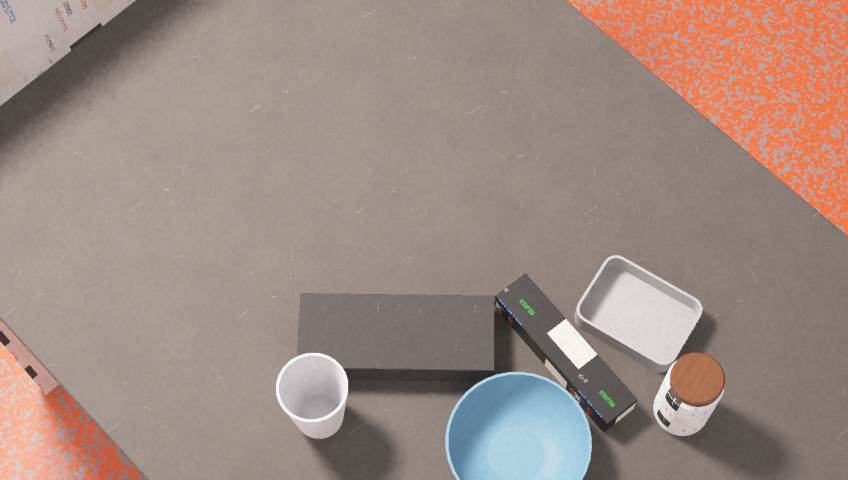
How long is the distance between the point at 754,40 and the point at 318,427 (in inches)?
60.47

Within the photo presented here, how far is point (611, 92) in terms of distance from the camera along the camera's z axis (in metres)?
1.809

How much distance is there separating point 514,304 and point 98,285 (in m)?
0.494

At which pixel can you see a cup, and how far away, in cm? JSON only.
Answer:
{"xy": [313, 393], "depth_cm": 164.8}

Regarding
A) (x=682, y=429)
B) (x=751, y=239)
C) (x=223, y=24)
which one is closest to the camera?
(x=682, y=429)

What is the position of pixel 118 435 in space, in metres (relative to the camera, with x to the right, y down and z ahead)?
(-0.347, 0.222, 1.641)

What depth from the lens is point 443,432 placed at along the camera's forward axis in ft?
5.376

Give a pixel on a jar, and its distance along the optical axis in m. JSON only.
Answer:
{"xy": [689, 393], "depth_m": 1.525}

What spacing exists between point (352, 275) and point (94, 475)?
0.944 meters

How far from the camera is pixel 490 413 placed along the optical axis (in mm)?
1634

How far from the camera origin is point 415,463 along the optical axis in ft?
5.331

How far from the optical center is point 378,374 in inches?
64.66

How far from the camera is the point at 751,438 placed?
1633mm

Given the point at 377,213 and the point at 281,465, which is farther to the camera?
the point at 377,213

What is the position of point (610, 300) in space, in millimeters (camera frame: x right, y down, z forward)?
(219, 71, 1696)

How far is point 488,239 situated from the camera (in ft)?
5.682

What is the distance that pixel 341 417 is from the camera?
5.248 feet

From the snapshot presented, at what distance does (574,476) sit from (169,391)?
472 millimetres

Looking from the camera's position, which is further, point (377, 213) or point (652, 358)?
point (377, 213)
